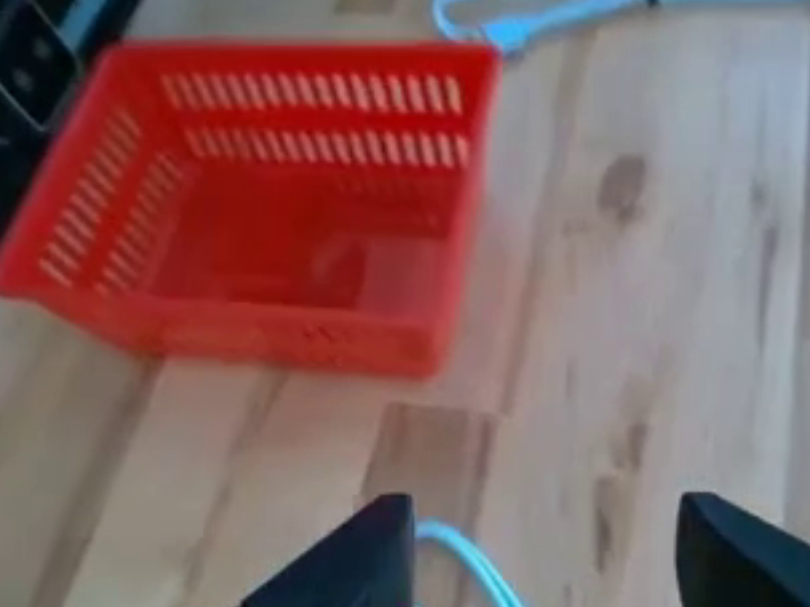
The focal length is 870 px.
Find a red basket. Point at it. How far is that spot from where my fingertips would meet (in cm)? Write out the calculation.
Where the fingertips would meet: pixel (558, 530), depth ≈ 10.9 cm
Red basket: pixel (241, 225), depth ≈ 34.5 cm
Forward = object depth - fingertip depth = 34.5 - 10.9 = 23.6 cm
Right of the fingertips ≈ -10.3 cm
Down from the fingertips ≈ -8.1 cm
Total distance = √(forward² + right² + down²) = √(23.6² + (-10.3)² + (-8.1)²) = 27.0 cm
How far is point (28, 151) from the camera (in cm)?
37.7
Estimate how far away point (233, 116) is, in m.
0.336
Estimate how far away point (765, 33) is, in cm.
35.3
